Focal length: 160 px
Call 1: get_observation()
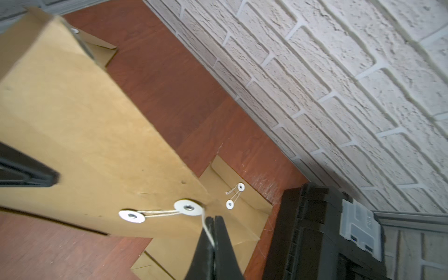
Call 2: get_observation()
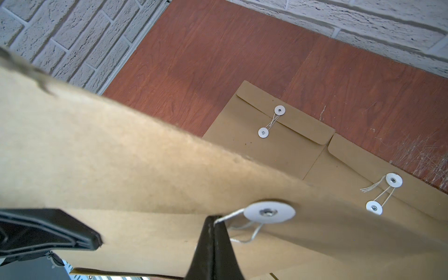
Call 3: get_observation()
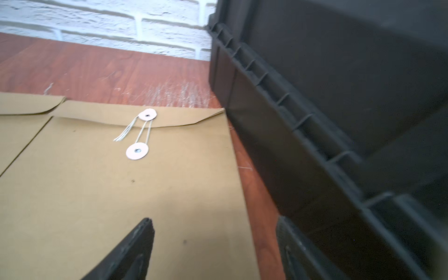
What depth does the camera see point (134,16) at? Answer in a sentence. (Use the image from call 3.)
It's about 333 mm away.
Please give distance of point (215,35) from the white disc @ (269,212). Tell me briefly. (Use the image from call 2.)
Roughly 509 mm in a straight line.
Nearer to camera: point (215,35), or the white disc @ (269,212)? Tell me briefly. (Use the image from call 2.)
The white disc @ (269,212), it seems.
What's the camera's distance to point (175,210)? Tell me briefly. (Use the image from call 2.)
About 92 mm from the camera.
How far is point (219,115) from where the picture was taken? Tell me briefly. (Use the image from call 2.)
408 mm.
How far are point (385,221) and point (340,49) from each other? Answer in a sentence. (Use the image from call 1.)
It comes to 495 mm.
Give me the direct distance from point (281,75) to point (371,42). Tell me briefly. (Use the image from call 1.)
Looks like 174 mm.
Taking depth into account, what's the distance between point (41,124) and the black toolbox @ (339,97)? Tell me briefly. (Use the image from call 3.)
Estimated: 298 mm.
